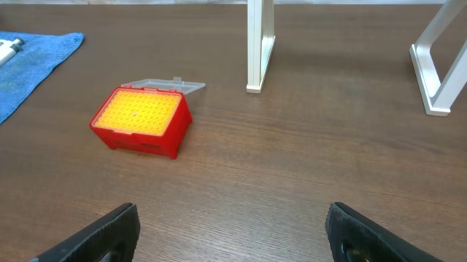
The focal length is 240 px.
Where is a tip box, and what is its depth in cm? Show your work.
Position in the image: (142, 120)
Edges: (98, 111), (188, 126)
Span in the image = √((188 − 98)² + (126 − 111)²) = 91 px
True span ≈ 13.7 cm
Distance from the camera = focal length × true span ÷ span in the image = 240 × 13.7 ÷ 91 = 36.1 cm
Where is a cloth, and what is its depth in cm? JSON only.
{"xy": [33, 61], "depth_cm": 57.3}
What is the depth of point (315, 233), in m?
0.280
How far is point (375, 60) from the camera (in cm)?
44.8
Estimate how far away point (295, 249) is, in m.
0.273
